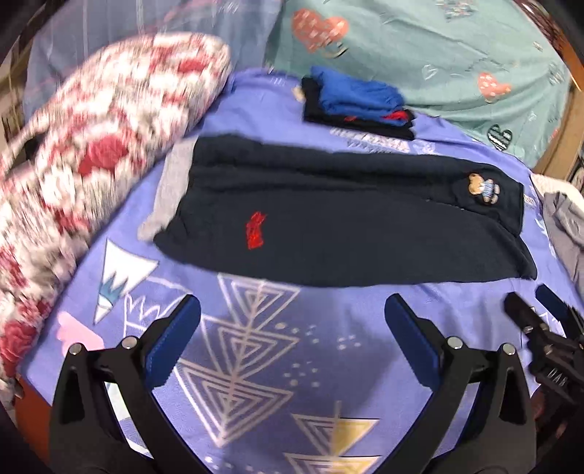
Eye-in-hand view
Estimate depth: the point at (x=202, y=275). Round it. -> ~22 centimetres.
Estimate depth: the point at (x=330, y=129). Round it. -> ~40 centimetres.
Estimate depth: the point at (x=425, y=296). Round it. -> ~22 centimetres.
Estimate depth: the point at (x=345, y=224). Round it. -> ~27 centimetres.
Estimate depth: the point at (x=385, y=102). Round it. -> ~40 centimetres.
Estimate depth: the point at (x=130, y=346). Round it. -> ~6 centimetres.
